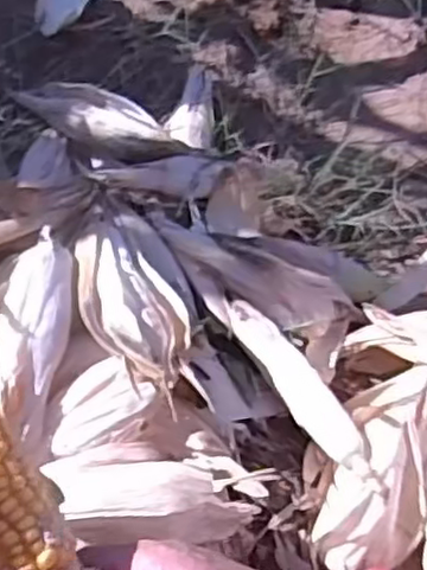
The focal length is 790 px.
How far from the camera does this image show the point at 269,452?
843mm

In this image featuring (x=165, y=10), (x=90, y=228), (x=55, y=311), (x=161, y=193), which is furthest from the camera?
(x=165, y=10)

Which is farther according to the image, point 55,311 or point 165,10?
point 165,10

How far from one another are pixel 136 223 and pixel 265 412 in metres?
0.256

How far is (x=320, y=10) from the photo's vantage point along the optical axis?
1236mm

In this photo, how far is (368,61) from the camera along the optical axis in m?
1.205

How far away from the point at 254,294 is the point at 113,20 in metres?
0.493

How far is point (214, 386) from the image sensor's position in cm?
84.6

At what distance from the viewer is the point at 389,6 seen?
1.224 m

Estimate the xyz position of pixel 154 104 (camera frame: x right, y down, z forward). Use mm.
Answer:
(-78, -231, 1043)

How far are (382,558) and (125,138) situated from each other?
0.558 metres

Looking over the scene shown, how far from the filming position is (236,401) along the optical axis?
84.3 centimetres

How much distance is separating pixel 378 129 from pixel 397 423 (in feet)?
1.574

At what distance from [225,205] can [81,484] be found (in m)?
0.392

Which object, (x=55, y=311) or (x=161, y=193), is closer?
(x=55, y=311)

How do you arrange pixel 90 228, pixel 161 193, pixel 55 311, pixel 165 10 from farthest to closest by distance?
1. pixel 165 10
2. pixel 161 193
3. pixel 90 228
4. pixel 55 311

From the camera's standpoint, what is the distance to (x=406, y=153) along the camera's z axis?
3.503 ft

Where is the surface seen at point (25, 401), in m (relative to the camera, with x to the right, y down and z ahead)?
(-0.177, 0.109, 0.726)

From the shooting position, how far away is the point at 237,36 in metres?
1.085

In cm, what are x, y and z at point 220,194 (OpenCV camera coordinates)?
(0.5, -10.3, 93.8)

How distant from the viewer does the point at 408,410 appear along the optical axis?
2.667 feet

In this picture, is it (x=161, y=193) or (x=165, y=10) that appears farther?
(x=165, y=10)

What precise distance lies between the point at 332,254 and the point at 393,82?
1.081 ft
